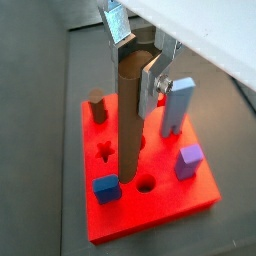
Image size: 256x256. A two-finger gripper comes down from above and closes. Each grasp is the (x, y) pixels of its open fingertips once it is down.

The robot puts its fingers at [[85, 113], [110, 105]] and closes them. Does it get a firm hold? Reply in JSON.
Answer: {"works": true}

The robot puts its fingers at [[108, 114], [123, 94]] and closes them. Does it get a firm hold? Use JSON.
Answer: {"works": false, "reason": "slips"}

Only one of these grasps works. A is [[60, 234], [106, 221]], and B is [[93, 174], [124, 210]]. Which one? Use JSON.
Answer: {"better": "B", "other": "misses"}

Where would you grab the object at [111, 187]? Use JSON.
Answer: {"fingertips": [[87, 196], [128, 186]]}

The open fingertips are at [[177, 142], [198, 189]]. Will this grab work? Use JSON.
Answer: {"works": true}

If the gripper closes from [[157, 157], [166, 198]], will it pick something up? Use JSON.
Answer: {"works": false, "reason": "misses"}

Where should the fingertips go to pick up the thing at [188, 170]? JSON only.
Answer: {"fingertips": [[180, 147], [193, 184]]}

